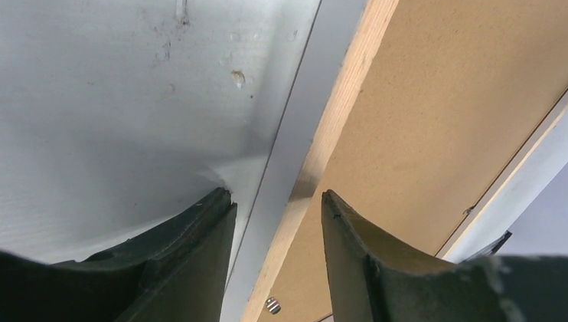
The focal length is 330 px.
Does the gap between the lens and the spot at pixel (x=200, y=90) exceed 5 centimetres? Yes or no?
yes
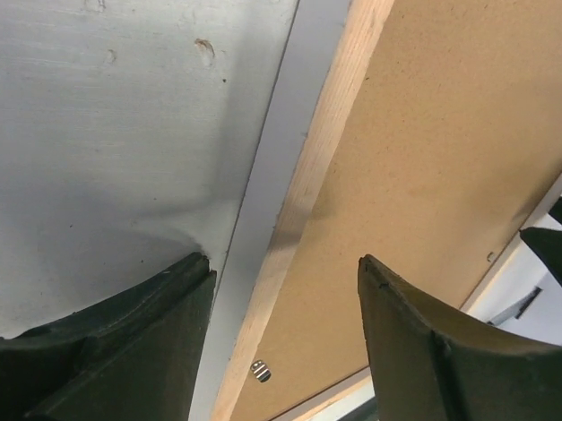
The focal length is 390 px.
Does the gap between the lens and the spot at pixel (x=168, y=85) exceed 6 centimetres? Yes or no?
yes
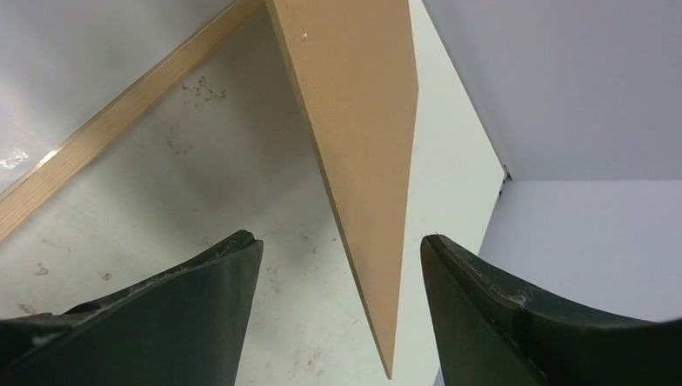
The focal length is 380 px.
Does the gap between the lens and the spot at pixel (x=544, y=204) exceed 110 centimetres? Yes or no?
no
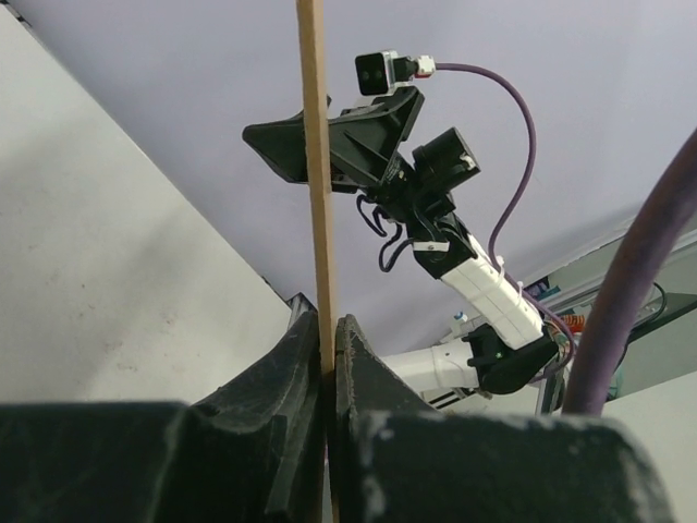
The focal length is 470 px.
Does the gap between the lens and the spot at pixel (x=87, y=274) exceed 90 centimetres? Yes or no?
no
